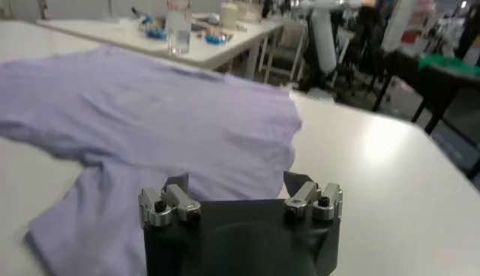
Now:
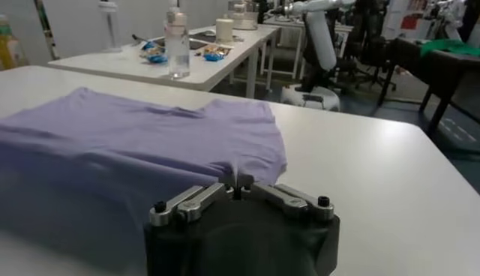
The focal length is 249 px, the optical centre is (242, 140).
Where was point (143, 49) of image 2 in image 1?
[142, 23]
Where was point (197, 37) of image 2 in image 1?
[199, 22]
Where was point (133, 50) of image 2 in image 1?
[131, 23]
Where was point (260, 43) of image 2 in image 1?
[262, 37]
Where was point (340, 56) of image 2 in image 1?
[339, 61]
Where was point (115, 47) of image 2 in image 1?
[113, 17]
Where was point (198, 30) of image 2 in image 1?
[201, 14]
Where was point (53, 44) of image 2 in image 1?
[45, 6]
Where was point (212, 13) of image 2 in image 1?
[216, 4]
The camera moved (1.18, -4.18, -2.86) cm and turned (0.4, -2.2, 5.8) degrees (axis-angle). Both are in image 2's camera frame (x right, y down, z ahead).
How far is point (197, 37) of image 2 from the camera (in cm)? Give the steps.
Same point in image 1: (199, 22)
Lens distortion: small
Corrected for the turn = (199, 22) rotated by (-0.4, 2.2, -5.8) degrees = (197, 29)
Parallax in y = 29 - 37 = -8 px, too small to triangulate
Estimated depth ≈ 156.1 cm
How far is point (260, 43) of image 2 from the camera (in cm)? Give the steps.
Same point in image 1: (262, 37)
Lens distortion: small
Corrected for the turn = (262, 37) rotated by (-0.4, 2.2, -5.8) degrees = (261, 37)
Parallax in y = 37 - 43 = -6 px, too small to triangulate
Estimated depth ≈ 174.2 cm
